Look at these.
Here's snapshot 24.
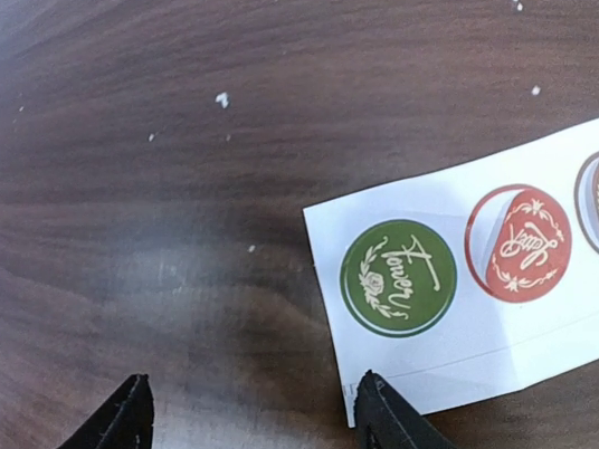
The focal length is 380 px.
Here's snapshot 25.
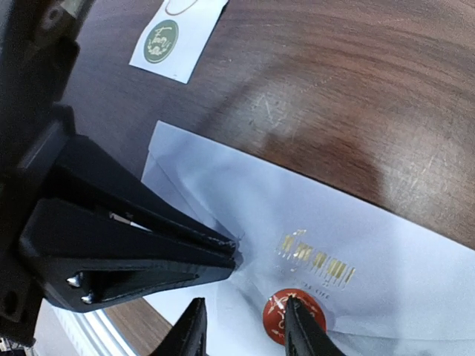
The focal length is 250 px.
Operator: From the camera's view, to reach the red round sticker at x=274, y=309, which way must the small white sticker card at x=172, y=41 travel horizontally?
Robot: Right
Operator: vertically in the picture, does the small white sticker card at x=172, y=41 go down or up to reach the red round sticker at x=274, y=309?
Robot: Down
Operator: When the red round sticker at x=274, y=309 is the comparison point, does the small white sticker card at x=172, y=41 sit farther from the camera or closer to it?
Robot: Farther
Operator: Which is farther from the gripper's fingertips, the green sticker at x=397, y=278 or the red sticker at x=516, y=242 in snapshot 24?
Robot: The red sticker
